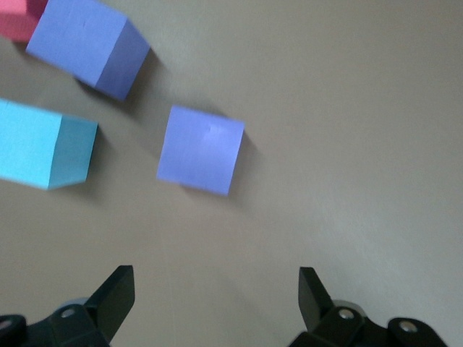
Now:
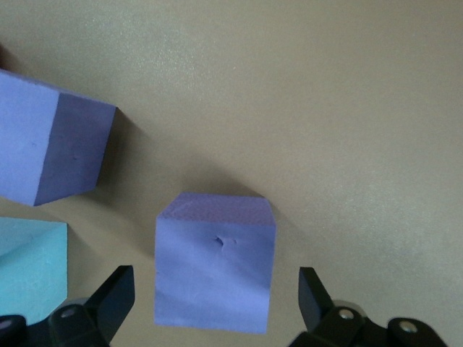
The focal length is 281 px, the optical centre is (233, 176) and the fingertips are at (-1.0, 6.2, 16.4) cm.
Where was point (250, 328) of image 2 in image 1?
[218, 188]
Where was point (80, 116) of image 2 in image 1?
[132, 40]
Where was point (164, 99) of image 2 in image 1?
[185, 47]
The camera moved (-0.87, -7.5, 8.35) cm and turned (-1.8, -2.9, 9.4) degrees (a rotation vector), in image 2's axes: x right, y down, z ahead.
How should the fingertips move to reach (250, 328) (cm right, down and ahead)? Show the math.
Same point in image 1: (218, 188)
Lens distortion: small
Corrected for the turn = (218, 188) rotated by (1.8, 2.9, -9.4) degrees = (234, 180)
Parallax in y = 180 - 328 = -148 px
Pixels from centre = 180 - 176 = 4 px
Depth = (focal length * move down - pixels from centre * move ahead) / parallax = (281 * (-7.5) - 4 * 8.35) / (-148) = (-2107.5 - 33.4) / (-148) = -2140.9 / (-148) = 14.5 cm
Right of the camera = (x - centre x) * depth / focal length = (250 - 233) * 14.5 / 281 = 0.9 cm
Down from the camera = (y - centre y) * depth / focal length = (328 - 176) * 14.5 / 281 = 7.8 cm
From the fingertips = (right, down, depth) - fingertips = (0.9, 7.8, 14.5) - (-1.0, 6.2, 16.4) = (1.9, 1.6, -1.9) cm
Would closing now pinch that exact spot? maybe
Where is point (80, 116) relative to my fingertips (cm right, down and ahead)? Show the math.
Same point in image 1: (132, 40)
Lens distortion: small
Corrected for the turn = (132, 40) rotated by (1.8, 2.9, -9.4) degrees = (125, 49)
Parallax in y = 49 - 116 = -67 px
Pixels from centre = 49 - 176 = -127 px
Depth = (focal length * move down - pixels from centre * move ahead) / parallax = (281 * (-7.5) - (-127) * 8.35) / (-67) = (-2107.5 - (-1060.45)) / (-67) = -1047.05 / (-67) = 15.6 cm
Right of the camera = (x - centre x) * depth / focal length = (80 - 233) * 15.6 / 281 = -8.5 cm
Down from the camera = (y - centre y) * depth / focal length = (116 - 176) * 15.6 / 281 = -3.3 cm
From the fingertips = (right, down, depth) - fingertips = (-8.5, -3.3, 15.6) - (-1.0, 6.2, 16.4) = (-7.5, -9.5, -0.8) cm
Would closing now pinch that exact spot? no
